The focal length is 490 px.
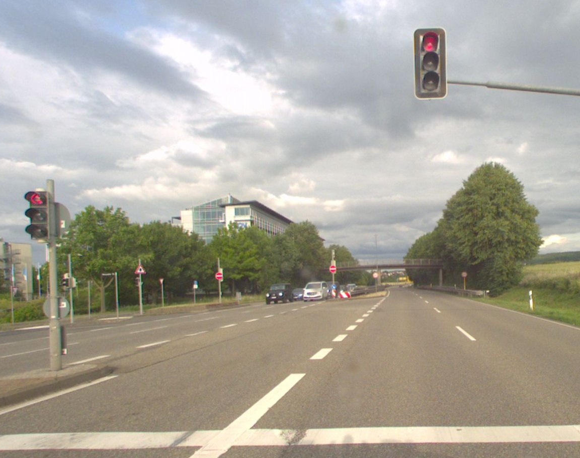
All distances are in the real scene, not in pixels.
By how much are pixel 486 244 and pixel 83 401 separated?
139 feet

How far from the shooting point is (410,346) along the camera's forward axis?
36.2 feet

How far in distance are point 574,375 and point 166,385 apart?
639cm

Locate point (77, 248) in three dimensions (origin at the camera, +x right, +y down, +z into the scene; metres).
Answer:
(-19.66, 2.16, 52.78)

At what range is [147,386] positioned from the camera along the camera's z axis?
316 inches

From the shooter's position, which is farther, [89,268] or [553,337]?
[89,268]

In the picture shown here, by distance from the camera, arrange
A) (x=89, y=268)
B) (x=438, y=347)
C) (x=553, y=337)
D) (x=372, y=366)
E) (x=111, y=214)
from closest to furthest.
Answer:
(x=372, y=366)
(x=438, y=347)
(x=553, y=337)
(x=89, y=268)
(x=111, y=214)

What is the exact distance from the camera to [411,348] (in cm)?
1063

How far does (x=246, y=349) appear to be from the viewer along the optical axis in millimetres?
11782

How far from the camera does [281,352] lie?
1101 centimetres

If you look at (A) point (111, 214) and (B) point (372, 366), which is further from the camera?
(A) point (111, 214)

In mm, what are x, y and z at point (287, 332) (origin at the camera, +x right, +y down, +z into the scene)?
(18, 3299, 15832)

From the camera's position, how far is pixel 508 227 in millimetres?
41598

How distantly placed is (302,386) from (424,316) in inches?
558

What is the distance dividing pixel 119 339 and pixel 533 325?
13888mm

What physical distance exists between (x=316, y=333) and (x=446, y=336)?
4.22m

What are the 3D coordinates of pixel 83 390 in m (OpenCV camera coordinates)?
(-2.99, 2.43, 8.00)

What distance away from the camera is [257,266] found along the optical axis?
8187 centimetres

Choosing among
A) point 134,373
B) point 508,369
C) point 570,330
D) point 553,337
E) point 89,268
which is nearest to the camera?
point 508,369

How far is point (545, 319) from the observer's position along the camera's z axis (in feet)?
55.4

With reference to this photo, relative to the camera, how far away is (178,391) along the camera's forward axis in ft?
24.3

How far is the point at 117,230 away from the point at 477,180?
35627 mm

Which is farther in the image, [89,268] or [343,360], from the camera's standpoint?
[89,268]
